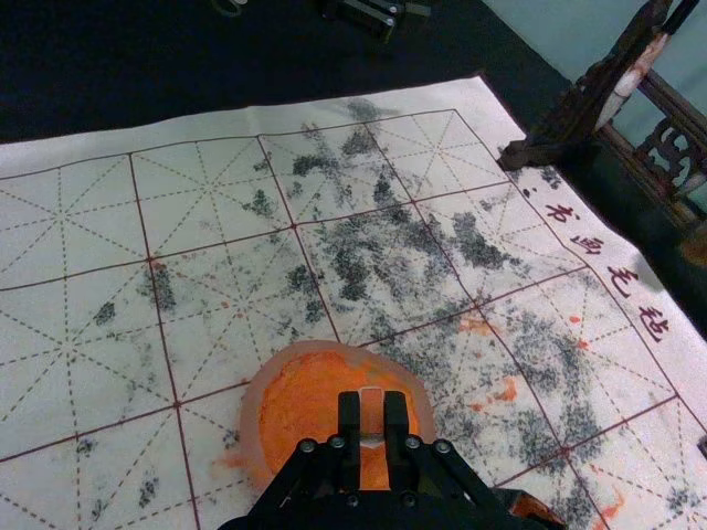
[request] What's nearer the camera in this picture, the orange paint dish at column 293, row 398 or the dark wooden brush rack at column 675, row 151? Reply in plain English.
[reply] The orange paint dish, by the look of it.
